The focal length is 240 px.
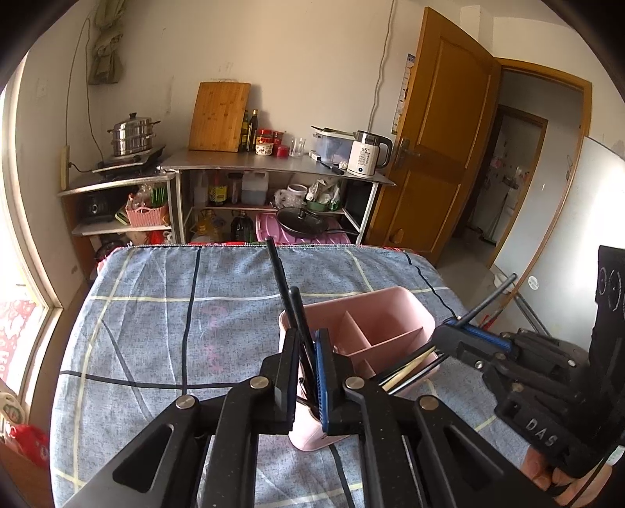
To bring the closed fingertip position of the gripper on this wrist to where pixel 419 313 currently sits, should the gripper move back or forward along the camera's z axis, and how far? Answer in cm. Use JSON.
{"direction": "forward", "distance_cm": 10.3}

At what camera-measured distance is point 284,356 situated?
3.81 inches

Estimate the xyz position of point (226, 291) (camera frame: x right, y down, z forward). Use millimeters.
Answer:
(-139, 30, 384)

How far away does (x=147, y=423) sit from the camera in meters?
0.189

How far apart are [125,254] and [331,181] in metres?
1.187

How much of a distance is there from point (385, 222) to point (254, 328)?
1349 mm

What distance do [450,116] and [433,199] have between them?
610 millimetres

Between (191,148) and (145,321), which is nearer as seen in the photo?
(145,321)

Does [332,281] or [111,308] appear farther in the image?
[332,281]

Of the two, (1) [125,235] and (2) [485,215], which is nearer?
(1) [125,235]

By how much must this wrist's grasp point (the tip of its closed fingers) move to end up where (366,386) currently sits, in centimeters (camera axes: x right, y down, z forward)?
(2.0, 0.5, -5.4)

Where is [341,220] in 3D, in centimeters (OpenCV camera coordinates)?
(21.8, -35.4, 158.3)

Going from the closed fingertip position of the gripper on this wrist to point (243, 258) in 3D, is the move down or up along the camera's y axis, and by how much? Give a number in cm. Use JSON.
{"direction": "up", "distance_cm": 6.4}

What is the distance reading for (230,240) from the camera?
1.593 m

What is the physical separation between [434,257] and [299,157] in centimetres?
134.3

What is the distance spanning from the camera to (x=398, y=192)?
1358 millimetres

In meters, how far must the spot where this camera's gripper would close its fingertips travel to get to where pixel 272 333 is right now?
0.217

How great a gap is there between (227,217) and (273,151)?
1.692ft

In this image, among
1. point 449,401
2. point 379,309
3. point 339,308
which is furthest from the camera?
point 449,401

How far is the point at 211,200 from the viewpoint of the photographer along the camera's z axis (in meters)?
1.329

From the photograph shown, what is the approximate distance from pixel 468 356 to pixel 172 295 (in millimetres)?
401

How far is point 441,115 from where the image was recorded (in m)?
1.057

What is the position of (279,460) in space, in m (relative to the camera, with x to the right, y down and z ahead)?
(-0.032, 0.200, 0.199)

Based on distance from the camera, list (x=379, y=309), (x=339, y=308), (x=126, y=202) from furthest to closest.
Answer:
(x=126, y=202) → (x=379, y=309) → (x=339, y=308)

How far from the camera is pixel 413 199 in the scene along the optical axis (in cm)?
141.9

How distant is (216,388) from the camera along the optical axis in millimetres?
253

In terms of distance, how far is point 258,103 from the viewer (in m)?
1.146
